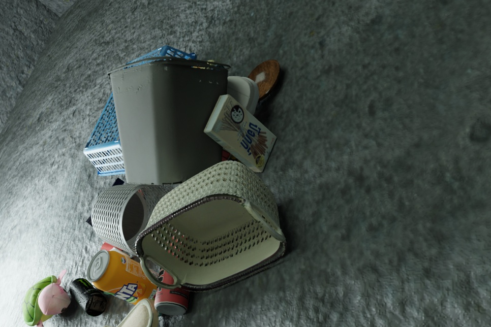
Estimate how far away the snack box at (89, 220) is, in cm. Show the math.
Edge pixels: (121, 179), (88, 224)
Physical size ~ 15.0 cm
Size in pixels = sqrt((121 - 88)**2 + (224 - 179)**2) = 56 px
Focal length ~ 470 px
Distance from the camera = focal length * physical size / size in pixels = 470 * 15.0 / 56 = 125.9 cm
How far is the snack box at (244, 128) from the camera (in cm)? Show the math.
Edge pixels: (212, 111), (268, 158)
Physical size ~ 13.9 cm
Size in pixels = sqrt((268 - 212)**2 + (158 - 111)**2) = 73 px
Distance from the camera = focal length * physical size / size in pixels = 470 * 13.9 / 73 = 89.5 cm
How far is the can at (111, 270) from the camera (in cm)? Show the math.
Edge pixels: (114, 247), (114, 296)
Physical size ~ 11.4 cm
Size in pixels = 296 - 247 = 49 px
Distance from the camera = focal length * physical size / size in pixels = 470 * 11.4 / 49 = 109.3 cm
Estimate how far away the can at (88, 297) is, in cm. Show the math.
Edge pixels: (73, 280), (102, 313)
Physical size ~ 10.5 cm
Size in pixels = sqrt((102 - 73)**2 + (313 - 280)**2) = 44 px
Distance from the camera = focal length * physical size / size in pixels = 470 * 10.5 / 44 = 112.2 cm
